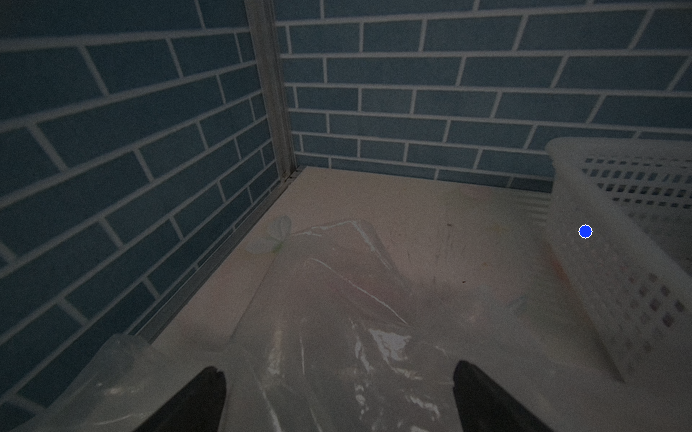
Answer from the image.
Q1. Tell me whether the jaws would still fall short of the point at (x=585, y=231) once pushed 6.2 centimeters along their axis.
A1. yes

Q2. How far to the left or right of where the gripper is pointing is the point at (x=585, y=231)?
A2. right: 22.4 centimeters

